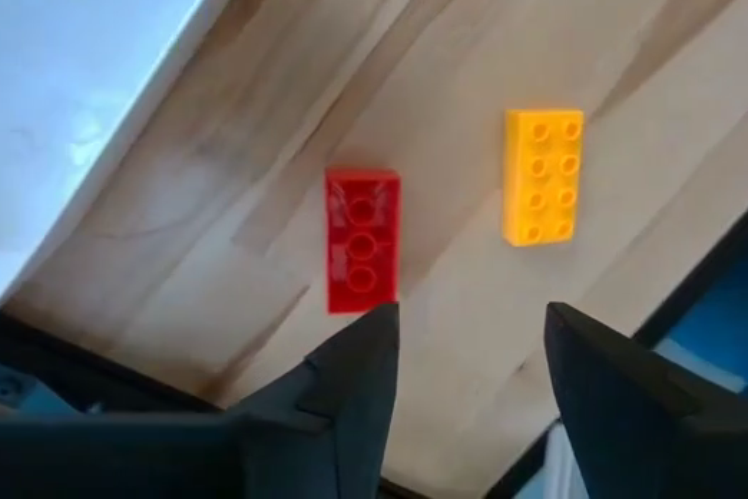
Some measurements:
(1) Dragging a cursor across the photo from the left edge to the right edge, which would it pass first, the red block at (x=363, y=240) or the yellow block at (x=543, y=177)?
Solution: the red block
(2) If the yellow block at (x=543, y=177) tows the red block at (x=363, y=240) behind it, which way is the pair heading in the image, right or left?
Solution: right
